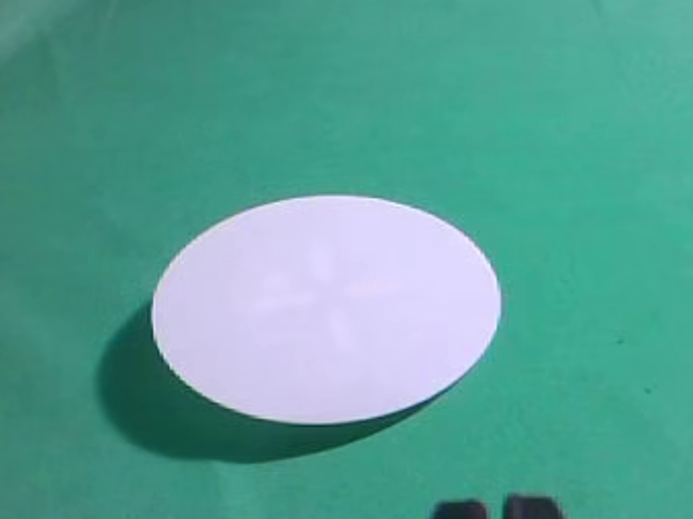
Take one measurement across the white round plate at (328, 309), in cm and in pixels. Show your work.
Actual size ≈ 11.7 cm
Opposite edges: (152, 309), (501, 309)
Apparent size = 501 − 152 = 349 px
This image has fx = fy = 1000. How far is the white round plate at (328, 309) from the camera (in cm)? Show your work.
Distance = focal length × actual size / apparent size = 1000 × 11.7 / 349 = 33.5 cm
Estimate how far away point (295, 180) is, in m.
0.422
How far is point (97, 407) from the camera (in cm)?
32.6
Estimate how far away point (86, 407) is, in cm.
32.6
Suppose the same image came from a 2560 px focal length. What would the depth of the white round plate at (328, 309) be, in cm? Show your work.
Distance = focal length × actual size / apparent size = 2560 × 11.7 / 349 = 85.8 cm
